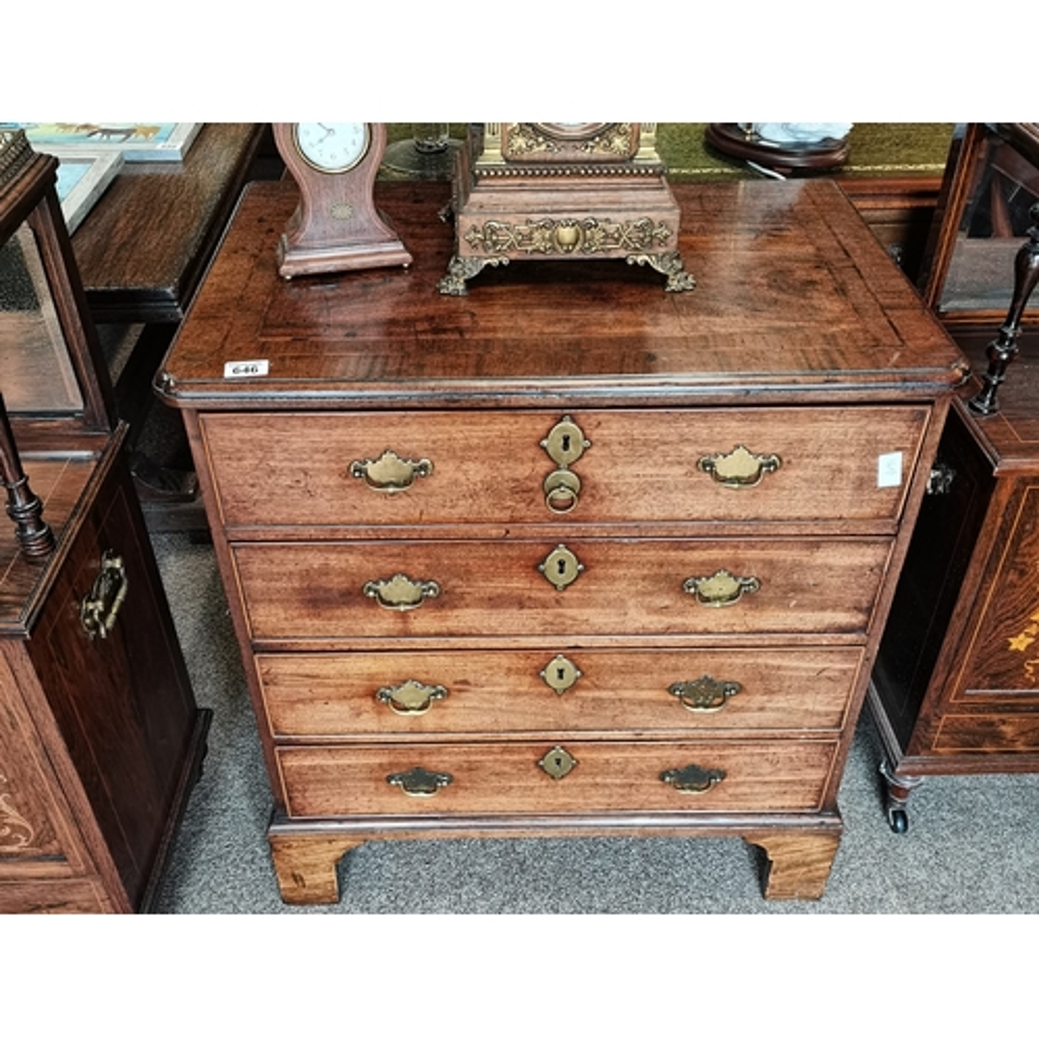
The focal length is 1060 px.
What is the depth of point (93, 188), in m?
2.29
